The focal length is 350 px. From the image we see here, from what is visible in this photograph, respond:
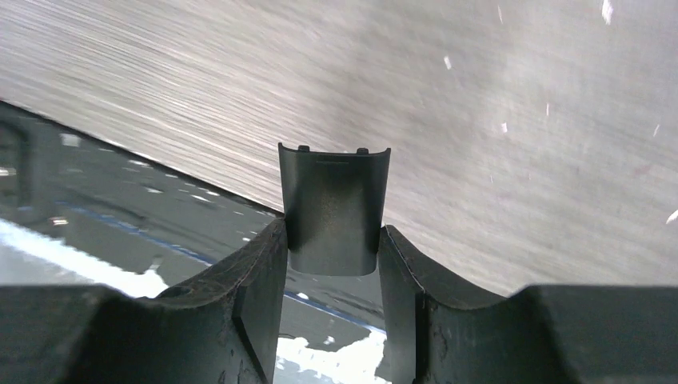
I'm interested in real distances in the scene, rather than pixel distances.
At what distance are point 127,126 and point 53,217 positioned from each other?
0.381ft

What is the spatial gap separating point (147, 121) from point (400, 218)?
18.4 cm

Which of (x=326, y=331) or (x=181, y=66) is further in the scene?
(x=326, y=331)

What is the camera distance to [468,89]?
0.628 ft

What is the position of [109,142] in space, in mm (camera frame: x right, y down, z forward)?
(-166, -37, 246)

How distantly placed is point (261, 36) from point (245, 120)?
5.1cm

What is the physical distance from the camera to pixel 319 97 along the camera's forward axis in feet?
0.682

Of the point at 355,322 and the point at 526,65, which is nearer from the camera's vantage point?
the point at 526,65

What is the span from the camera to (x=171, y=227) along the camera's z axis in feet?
0.863

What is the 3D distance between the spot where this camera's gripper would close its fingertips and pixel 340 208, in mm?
20

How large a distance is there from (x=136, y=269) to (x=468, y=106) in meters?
0.281

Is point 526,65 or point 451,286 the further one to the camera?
point 526,65

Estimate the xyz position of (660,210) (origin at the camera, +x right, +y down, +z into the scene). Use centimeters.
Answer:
(18.4, 1.0, 19.7)

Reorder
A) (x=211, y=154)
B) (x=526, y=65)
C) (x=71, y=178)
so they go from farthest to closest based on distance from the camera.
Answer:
(x=71, y=178), (x=211, y=154), (x=526, y=65)

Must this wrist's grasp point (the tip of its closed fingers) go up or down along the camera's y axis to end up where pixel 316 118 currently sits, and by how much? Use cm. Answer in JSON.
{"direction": "up", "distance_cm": 6.3}

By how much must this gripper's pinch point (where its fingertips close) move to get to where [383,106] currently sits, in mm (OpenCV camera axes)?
(28, -68, 54)

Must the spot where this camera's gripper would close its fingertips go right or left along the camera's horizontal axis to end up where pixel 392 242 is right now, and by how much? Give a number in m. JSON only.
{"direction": "right", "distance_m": 0.021}

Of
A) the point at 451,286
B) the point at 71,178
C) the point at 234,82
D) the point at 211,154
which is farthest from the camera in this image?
the point at 71,178

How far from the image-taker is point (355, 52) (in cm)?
19.5

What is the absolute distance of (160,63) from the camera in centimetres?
21.8

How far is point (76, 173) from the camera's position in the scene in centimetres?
26.0

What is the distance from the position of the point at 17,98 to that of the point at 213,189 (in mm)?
156

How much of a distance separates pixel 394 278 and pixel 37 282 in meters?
0.362

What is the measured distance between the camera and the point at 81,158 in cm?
25.5

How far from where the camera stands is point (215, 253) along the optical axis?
264 millimetres

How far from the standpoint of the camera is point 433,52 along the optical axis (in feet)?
0.617

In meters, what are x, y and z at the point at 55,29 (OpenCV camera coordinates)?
(-0.185, -0.106, 0.222)
